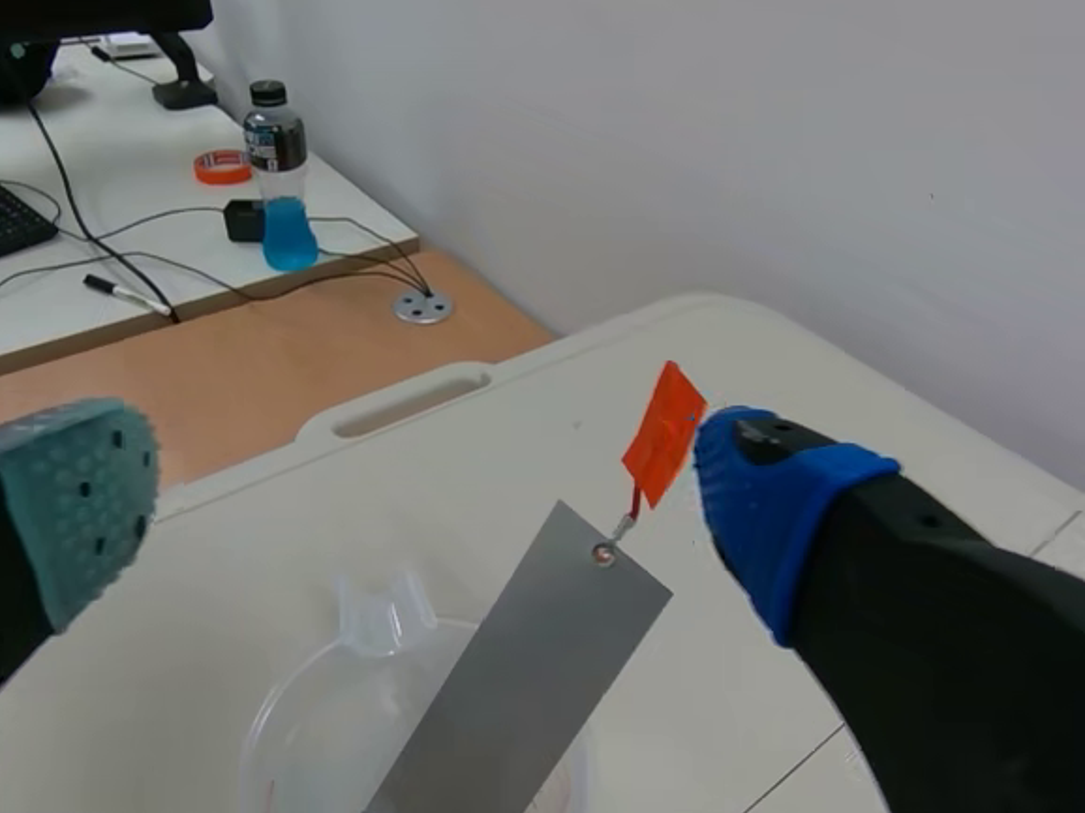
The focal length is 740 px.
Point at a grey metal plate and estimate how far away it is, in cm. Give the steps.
Pixel: (513, 691)
Opposite edges: (444, 683), (560, 757)
Apparent size = √((560 − 444)² + (757 − 683)²) = 138 px
True size ≈ 4.2 cm
Depth = focal length × true size ÷ apparent size = 740 × 4.2 ÷ 138 = 22.5 cm
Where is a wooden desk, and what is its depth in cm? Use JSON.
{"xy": [168, 372], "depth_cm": 79.7}
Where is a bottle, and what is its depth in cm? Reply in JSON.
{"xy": [275, 179], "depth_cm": 88.1}
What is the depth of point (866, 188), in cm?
52.0
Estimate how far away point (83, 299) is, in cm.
87.2
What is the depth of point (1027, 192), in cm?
44.1
